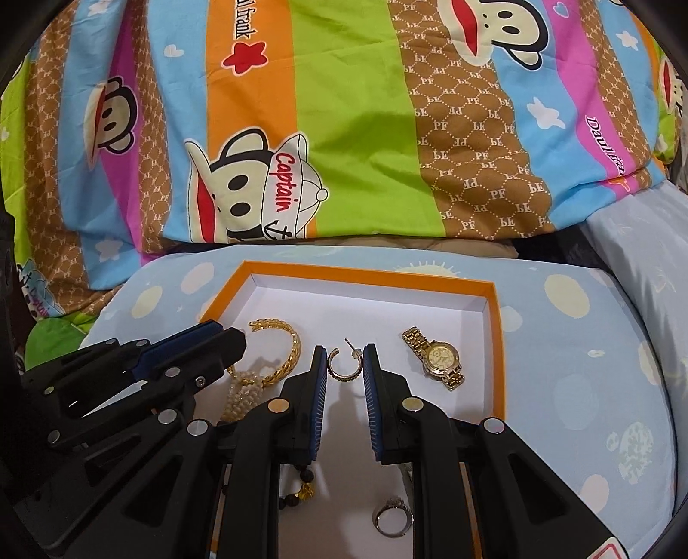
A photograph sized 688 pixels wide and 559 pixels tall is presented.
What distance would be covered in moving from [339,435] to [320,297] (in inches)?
4.42

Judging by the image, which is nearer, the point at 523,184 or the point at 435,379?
the point at 435,379

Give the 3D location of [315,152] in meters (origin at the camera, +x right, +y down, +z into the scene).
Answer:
(-0.037, -0.172, 0.302)

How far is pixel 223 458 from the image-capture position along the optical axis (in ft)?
0.209

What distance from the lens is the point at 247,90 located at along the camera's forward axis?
0.274 metres

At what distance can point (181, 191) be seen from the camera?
0.343 m

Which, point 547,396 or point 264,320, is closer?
point 547,396

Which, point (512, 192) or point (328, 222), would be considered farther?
point (328, 222)

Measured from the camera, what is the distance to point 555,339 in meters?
0.153

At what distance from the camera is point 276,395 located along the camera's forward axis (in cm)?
16.2

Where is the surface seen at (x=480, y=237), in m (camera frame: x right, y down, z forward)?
(0.159, -0.062, 0.284)

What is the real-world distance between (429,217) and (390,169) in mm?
78

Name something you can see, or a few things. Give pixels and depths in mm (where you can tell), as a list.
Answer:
- cream pearl bead strand [241, 389]
- post [350, 346]
- stone [392, 516]: 101 mm
- gold twisted open bangle [282, 351]

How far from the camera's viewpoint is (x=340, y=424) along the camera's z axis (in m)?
0.147

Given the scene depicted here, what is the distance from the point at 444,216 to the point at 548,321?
0.584 feet

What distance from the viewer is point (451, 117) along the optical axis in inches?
10.02

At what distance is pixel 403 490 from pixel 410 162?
325mm

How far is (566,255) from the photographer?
0.810 feet
